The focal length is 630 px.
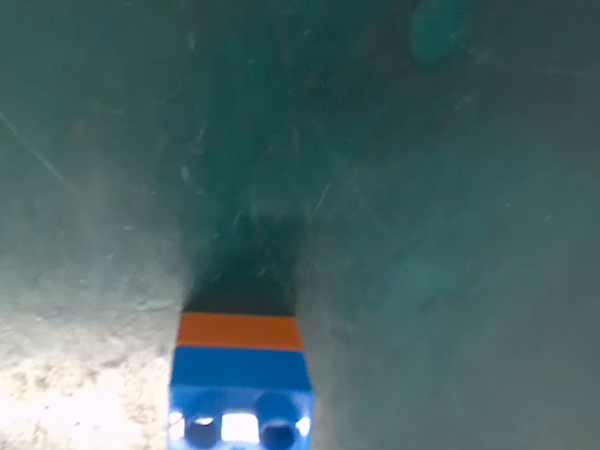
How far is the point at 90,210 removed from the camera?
162 millimetres

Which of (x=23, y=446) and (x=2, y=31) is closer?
(x=2, y=31)

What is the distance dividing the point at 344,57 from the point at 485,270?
0.064 m

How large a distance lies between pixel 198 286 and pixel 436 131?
2.73 inches

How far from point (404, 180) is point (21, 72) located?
100mm

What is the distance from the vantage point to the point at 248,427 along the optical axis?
5.31 inches

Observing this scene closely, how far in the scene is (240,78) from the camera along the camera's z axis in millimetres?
161

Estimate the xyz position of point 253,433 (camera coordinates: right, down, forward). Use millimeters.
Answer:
(-10, 43, 135)

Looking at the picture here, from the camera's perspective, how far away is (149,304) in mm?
169

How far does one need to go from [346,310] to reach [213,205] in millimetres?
45

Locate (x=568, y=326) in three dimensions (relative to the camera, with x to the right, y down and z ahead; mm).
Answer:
(69, 27, 186)

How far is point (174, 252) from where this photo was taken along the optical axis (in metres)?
0.167

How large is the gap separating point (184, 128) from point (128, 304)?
0.047 metres

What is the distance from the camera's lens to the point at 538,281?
0.597ft

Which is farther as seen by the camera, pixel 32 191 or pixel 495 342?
pixel 495 342

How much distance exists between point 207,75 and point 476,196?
0.242ft

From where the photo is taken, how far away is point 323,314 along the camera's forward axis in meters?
0.176

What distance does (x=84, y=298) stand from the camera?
0.545ft

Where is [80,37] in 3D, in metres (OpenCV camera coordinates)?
(-0.055, -0.043, 0.154)

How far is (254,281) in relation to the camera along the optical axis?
0.563 feet
